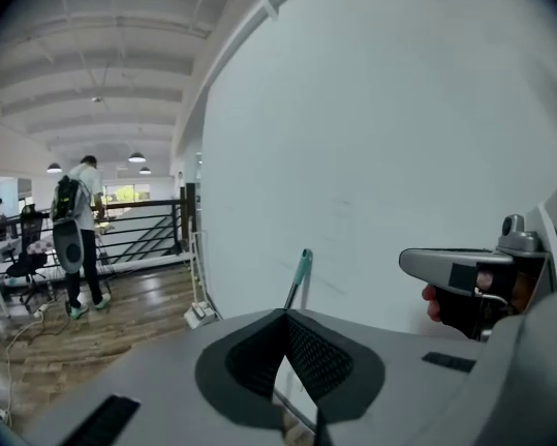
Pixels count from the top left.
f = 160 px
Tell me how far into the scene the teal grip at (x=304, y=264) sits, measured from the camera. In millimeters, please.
Approximately 391 mm.

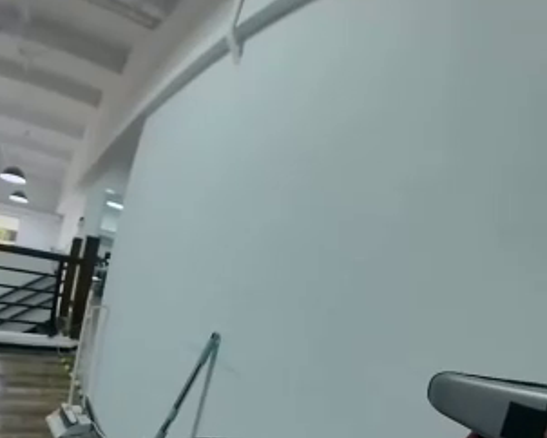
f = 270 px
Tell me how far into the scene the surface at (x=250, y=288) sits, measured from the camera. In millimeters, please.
Approximately 659 mm.

